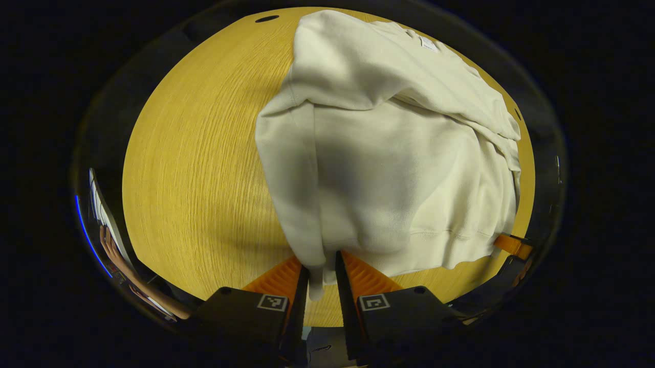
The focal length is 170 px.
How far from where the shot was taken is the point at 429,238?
0.480ft

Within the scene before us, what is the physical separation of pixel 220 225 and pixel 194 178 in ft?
0.198

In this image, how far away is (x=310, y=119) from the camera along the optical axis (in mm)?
113

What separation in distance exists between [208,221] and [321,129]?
146mm

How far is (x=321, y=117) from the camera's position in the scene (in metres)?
0.115

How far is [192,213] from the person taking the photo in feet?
0.423

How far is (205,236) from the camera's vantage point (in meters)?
0.131

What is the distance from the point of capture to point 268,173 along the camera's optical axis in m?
0.115

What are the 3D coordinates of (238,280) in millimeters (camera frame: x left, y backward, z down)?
(99, -136, 119)

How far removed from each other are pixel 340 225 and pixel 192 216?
154 mm

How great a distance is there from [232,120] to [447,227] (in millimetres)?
267

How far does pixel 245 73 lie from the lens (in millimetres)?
123

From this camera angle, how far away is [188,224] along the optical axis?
0.129m

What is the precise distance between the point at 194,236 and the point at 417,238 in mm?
243

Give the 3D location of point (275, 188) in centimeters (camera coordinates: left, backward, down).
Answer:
(3.7, -11.5, 0.1)

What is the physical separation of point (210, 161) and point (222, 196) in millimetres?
40

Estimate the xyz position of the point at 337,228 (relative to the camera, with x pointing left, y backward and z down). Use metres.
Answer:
(-0.009, -0.129, 0.038)

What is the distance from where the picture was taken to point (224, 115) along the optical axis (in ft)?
0.403
